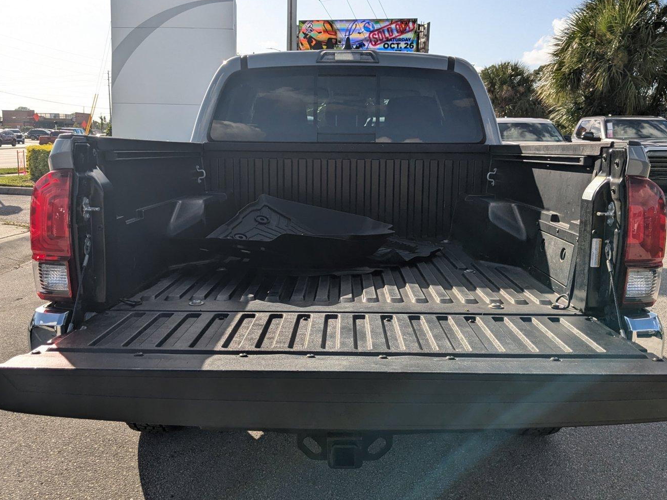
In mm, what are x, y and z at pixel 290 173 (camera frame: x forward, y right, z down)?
(3838, -276, -495)

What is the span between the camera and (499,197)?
3.57m

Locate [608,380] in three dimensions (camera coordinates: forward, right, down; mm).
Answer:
(1939, 904, 431)

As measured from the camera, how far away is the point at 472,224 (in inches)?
141

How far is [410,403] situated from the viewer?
1.92 m

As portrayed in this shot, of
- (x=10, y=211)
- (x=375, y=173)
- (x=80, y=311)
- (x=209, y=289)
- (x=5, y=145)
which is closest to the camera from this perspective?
(x=80, y=311)

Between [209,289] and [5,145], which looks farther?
[5,145]

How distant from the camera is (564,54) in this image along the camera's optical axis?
2000 centimetres

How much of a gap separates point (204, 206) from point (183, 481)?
4.77 feet

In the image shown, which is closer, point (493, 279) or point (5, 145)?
point (493, 279)

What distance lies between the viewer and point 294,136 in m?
4.01

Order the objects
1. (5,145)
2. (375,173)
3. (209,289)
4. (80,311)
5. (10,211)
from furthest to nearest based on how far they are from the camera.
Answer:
(5,145)
(10,211)
(375,173)
(209,289)
(80,311)

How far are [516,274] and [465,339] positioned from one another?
1.04 metres

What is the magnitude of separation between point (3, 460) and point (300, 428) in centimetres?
197

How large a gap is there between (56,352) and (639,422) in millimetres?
2045

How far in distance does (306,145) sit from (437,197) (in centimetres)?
91

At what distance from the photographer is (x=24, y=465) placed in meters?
3.00

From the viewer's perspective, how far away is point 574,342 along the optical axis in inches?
85.9

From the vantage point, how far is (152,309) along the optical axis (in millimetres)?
2556

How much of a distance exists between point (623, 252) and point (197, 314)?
1.75 m

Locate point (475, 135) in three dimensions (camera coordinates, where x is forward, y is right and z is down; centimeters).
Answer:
(396, 95, -76)

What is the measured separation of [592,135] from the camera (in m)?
11.4

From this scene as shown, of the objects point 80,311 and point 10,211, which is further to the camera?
point 10,211
